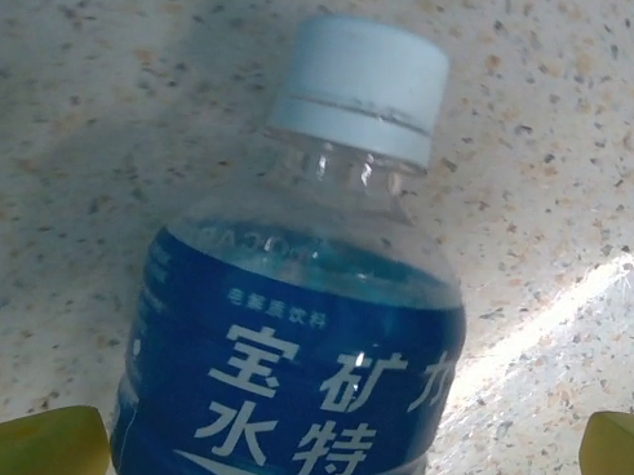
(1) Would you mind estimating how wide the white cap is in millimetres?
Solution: 28 millimeters
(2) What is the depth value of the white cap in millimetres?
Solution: 82 millimeters
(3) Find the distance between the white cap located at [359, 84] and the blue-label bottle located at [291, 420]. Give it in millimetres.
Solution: 54 millimeters
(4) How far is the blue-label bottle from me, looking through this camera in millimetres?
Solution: 74 millimeters
